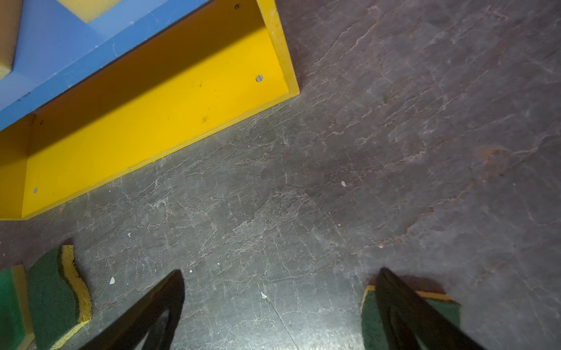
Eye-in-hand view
the depth at the spot at x=59, y=256? 0.28 m
From the camera, how far is the spot at x=233, y=316? 0.21 m
As seen in the photo, which lies farther from the camera: the spot at x=152, y=117 or the spot at x=253, y=196? the spot at x=152, y=117
